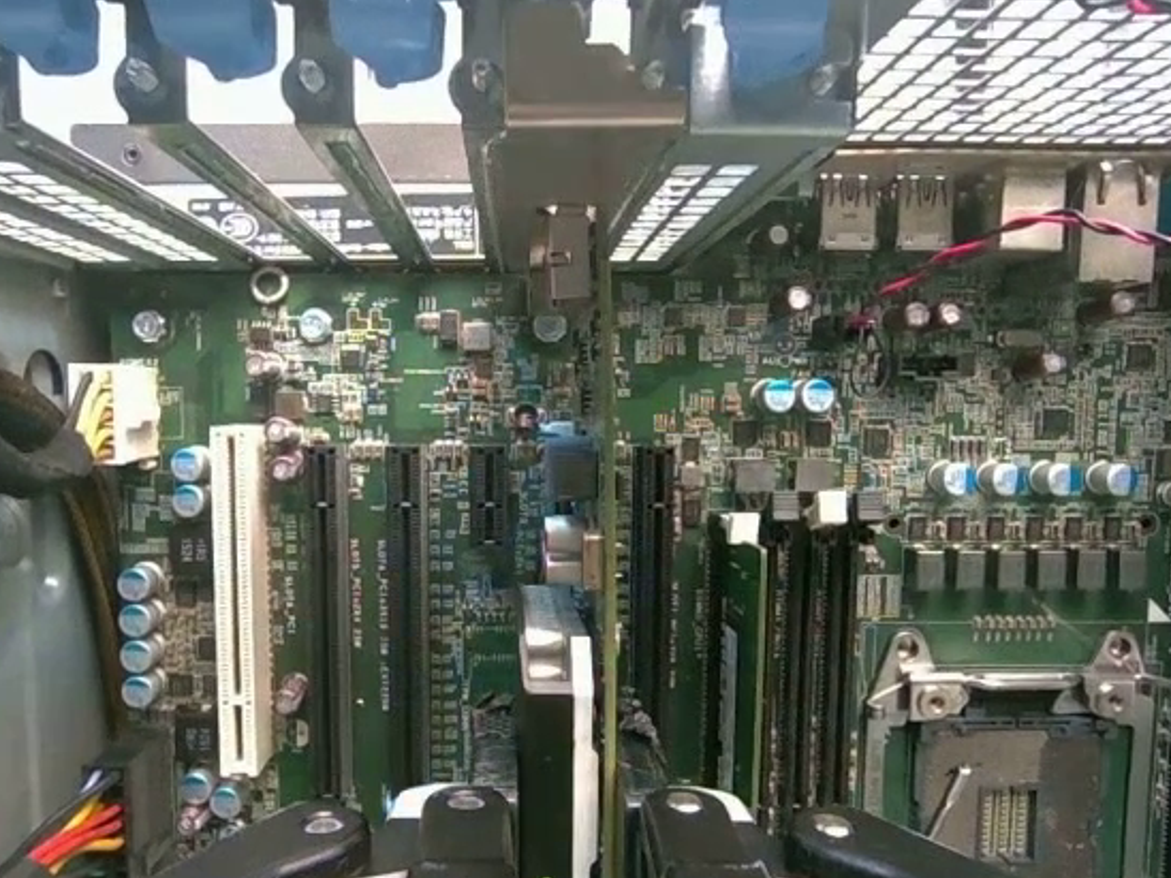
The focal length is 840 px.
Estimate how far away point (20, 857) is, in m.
0.171
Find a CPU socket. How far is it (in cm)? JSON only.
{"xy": [1001, 776], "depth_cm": 21.8}
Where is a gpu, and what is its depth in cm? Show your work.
Location: (558, 703)
Edge pixels: (518, 777), (597, 775)
Size in the image = sqrt((597 - 518)^2 + (777 - 775)^2) = 79 px
True size: about 1.2 cm
Depth = focal length * true size / size in the image = 840 * 1.2 / 79 = 12.8 cm
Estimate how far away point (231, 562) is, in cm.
20.4
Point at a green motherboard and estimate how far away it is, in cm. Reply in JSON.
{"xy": [415, 362], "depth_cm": 21.1}
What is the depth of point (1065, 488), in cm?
20.9
